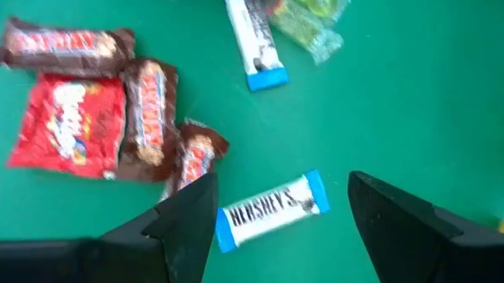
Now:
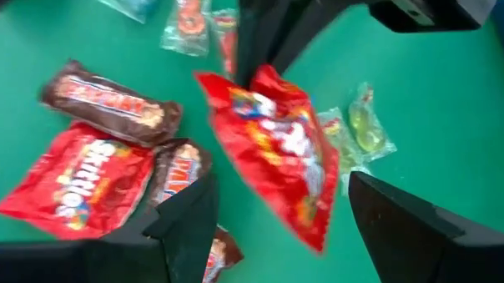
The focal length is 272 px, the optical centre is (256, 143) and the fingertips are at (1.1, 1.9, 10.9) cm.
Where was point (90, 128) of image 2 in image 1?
[55, 75]
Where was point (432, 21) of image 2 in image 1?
out of view
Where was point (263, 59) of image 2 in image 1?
out of view
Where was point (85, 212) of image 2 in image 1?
[83, 148]
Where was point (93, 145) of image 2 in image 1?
[64, 90]
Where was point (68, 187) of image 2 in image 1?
[60, 131]
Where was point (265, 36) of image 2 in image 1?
out of view
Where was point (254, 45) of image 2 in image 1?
out of view
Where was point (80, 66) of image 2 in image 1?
[21, 20]
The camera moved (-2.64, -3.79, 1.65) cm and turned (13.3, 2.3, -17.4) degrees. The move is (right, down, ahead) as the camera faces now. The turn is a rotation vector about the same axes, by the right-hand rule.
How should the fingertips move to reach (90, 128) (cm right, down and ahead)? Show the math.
Match in image 1: (55, 75)
Lens distortion: small
With the camera's turn undone = (55, 75) rotated by (-13.3, -2.3, 17.4) degrees = (69, 81)
Disparity in y = 81 - 128 = -47 px
Pixels from centre = 81 - 143 = -62 px
Depth = (focal length × move down - pixels from centre × move ahead) / disparity = (272 × (-3.79) - (-62) × 1.65) / (-47) = (-1030.88 - (-102.3)) / (-47) = -928.58 / (-47) = 19.8 cm
Right of the camera ≈ -12.3 cm
Down from the camera ≈ -1.1 cm
From the fingertips = (right, down, depth) - fingertips = (-12.3, -1.1, 19.8) - (1.1, 1.9, 10.9) = (-13.4, -3.0, 8.9) cm
Is that point where the fingertips would close? no
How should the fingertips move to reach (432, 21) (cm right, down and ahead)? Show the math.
Match in image 1: out of view, so can't triangulate
Depth by eye ≈ 14.4 cm
Right of the camera ≈ 9.5 cm
Down from the camera ≈ -6.5 cm
From the fingertips = (right, down, depth) - fingertips = (9.5, -6.5, 14.4) - (1.1, 1.9, 10.9) = (8.4, -8.4, 3.5) cm
Is that point where the fingertips would close? no
